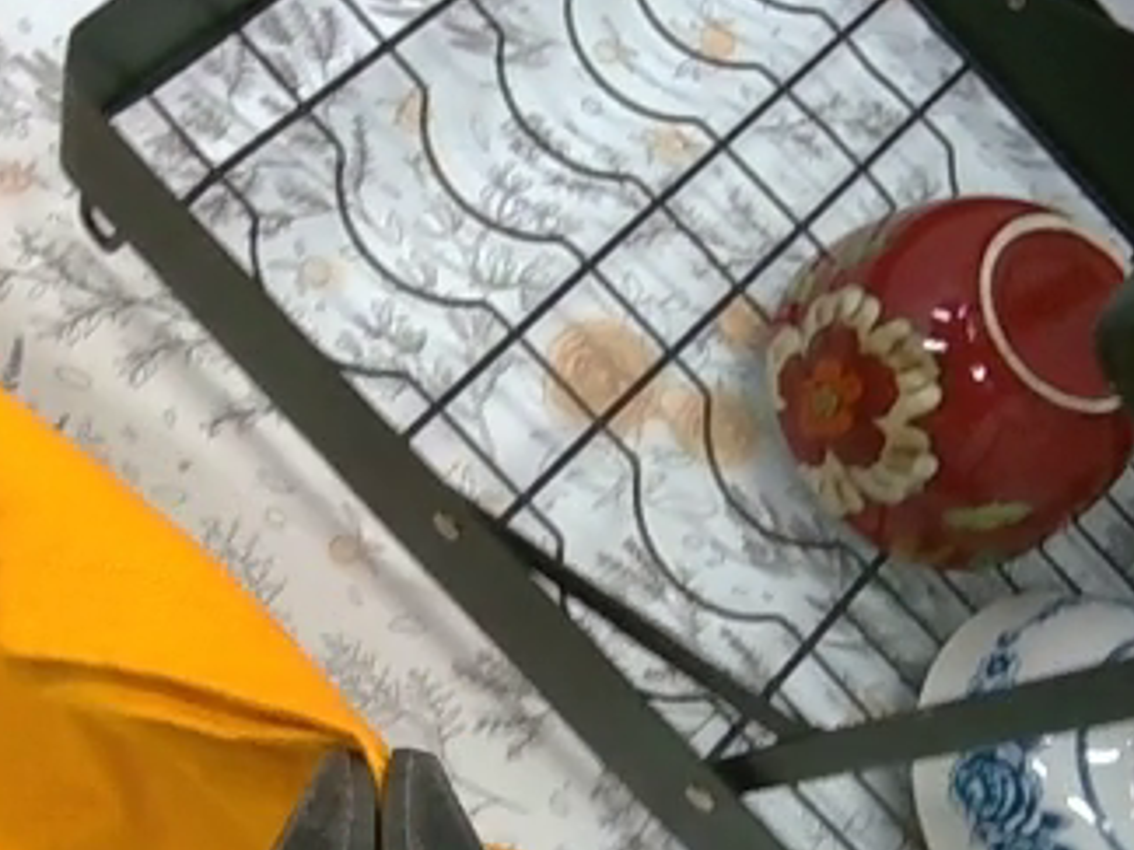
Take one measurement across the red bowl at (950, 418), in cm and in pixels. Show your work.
Actual span: about 10.6 cm
Opposite edges: (937, 203), (967, 565)
Span in pixels = sqrt((967 - 937)^2 + (565 - 203)^2) = 363 px
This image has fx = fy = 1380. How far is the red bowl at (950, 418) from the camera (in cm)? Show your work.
Depth = focal length * actual span / span in pixels = 1380 * 10.6 / 363 = 40.3 cm
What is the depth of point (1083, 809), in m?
0.37
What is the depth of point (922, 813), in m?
0.40
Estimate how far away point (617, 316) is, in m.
0.45
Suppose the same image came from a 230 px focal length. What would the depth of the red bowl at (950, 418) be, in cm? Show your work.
Depth = focal length * actual span / span in pixels = 230 * 10.6 / 363 = 6.7 cm
